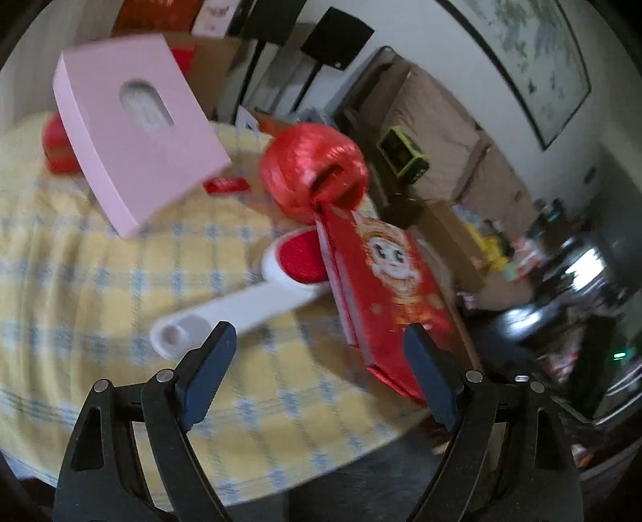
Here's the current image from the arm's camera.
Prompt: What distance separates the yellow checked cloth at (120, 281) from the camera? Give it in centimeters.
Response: 12.8 centimetres.

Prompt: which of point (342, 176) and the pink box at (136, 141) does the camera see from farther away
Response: Point (342, 176).

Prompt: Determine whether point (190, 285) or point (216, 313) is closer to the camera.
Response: Point (216, 313).

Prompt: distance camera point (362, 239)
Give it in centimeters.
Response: 21.0 centimetres.

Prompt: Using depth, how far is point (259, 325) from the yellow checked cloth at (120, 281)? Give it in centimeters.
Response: 10.5 centimetres.

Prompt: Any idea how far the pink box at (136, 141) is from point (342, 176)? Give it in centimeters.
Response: 17.1 centimetres.

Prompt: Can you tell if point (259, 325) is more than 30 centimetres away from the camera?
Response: No.

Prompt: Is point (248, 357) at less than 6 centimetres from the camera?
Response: No.

